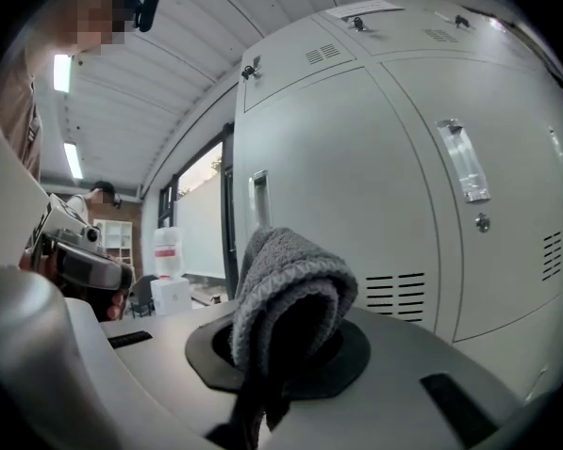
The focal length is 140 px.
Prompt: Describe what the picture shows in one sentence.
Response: A wide-angle view shows a bunched grey cloth above a pale surface in front of tall light-coloured metal lockers, with people partly visible on the left and a water dispenser in the background.

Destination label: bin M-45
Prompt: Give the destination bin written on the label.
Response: Bin M-45

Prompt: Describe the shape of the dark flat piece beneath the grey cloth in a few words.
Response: Roughly octagonal, with angled corners

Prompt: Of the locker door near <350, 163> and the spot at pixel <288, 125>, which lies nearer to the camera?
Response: locker door near <350, 163>

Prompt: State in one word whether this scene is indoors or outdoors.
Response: Indoors

